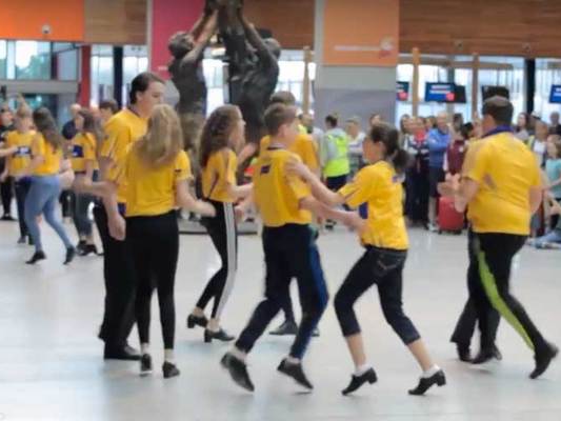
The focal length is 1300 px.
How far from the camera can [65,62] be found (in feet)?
103

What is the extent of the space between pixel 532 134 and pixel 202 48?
6027 mm

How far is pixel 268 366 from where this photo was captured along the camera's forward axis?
8.08 meters

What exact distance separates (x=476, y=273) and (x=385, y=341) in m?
1.20

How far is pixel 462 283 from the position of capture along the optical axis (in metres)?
12.6

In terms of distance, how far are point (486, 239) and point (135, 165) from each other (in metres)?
2.17

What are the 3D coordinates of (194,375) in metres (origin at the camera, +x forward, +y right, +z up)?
(7.77, -0.51, -0.98)

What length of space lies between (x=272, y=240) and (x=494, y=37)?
21.8 meters

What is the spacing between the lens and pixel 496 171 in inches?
309

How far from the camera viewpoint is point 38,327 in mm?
9395

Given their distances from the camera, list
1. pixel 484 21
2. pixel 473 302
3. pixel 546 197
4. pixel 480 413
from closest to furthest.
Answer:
pixel 480 413 → pixel 473 302 → pixel 546 197 → pixel 484 21

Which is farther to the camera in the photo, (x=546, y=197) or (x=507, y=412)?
(x=546, y=197)

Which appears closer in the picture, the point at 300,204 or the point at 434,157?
the point at 300,204

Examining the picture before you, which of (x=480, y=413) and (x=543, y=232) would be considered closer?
(x=480, y=413)

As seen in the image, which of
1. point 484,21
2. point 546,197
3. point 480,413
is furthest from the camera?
point 484,21

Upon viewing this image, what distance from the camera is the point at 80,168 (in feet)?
46.1

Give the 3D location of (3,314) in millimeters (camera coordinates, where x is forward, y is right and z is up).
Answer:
(10024, -2124, -795)

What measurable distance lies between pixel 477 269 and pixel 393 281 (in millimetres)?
1008

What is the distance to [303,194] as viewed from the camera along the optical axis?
7.23 meters

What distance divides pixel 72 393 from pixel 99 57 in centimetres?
2538

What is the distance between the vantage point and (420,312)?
34.6 feet

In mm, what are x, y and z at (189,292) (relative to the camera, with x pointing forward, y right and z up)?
(11525, -800, -721)

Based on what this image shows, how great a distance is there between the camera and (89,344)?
8757mm
